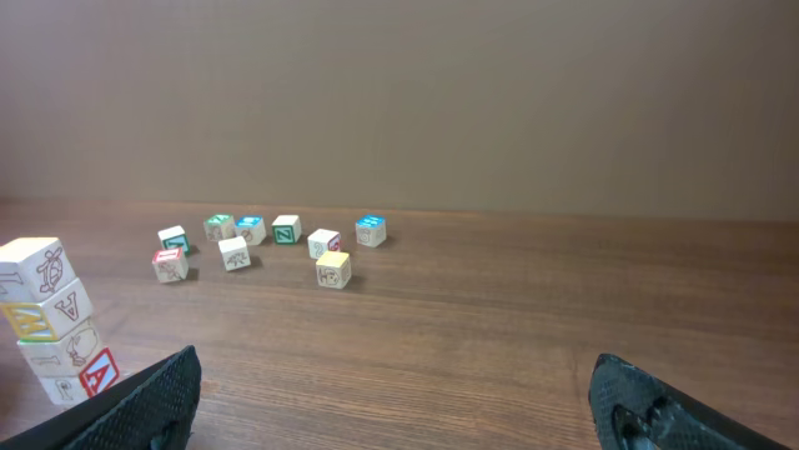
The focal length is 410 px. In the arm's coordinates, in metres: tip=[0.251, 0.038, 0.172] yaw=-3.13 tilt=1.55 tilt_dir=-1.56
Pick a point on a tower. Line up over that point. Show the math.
Tower: at (56, 320)
Spot straight below the gripper: below the picture
Offset right in the picture ~ -0.223 m
Offset up in the picture ~ 0.134 m
Picture right, in the arm's axes = (cos(yaw), sin(yaw)) = (cos(-3.13), sin(-3.13)) = (-1.000, -0.012)
Picture up, in the arm's axes = (-sin(yaw), cos(yaw)) = (0.012, -1.000)
Move = offset right * picture right + offset up * picture up = -0.223 * (-1.000, -0.012) + 0.134 * (0.012, -1.000) = (0.225, -0.131) m
New position = tip + move = (0.251, 0.038) + (0.225, -0.131) = (0.476, -0.093) m
Length of the move = sqrt(0.225**2 + (-0.131)**2) = 0.260 m
Lined up before moving (within 0.02 m)? 0.260 >= 0.02, so no
